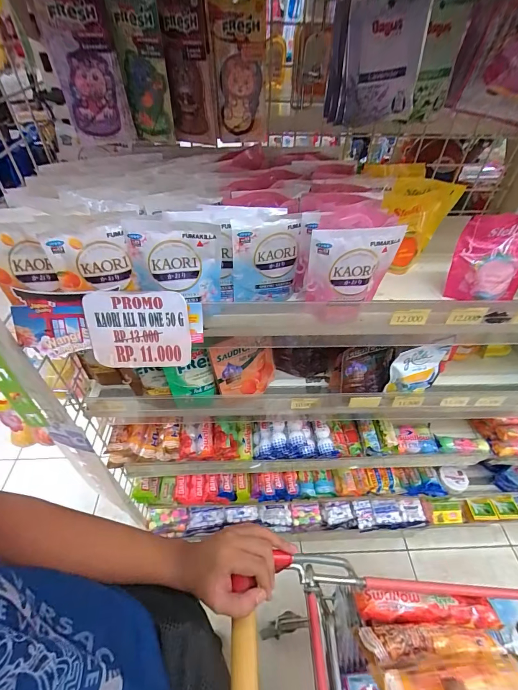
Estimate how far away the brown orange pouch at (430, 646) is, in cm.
44.1
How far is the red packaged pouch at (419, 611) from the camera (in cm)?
47.4
